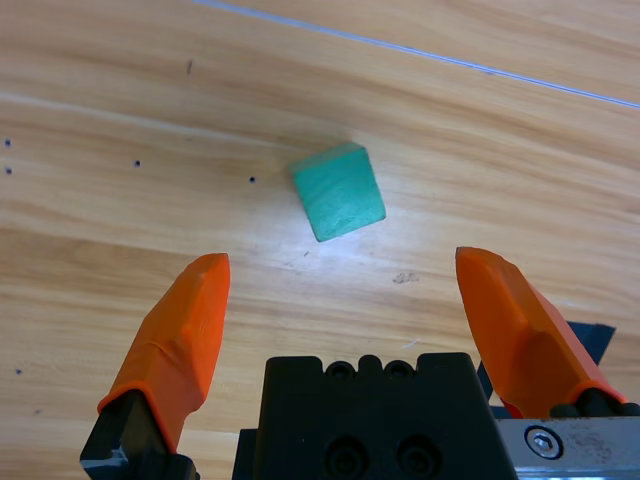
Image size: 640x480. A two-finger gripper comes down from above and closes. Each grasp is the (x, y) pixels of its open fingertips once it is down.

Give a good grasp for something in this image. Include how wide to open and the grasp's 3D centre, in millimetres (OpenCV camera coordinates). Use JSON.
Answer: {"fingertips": [[283, 204], [383, 168]], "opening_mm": 63, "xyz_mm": [8, -34, 234]}

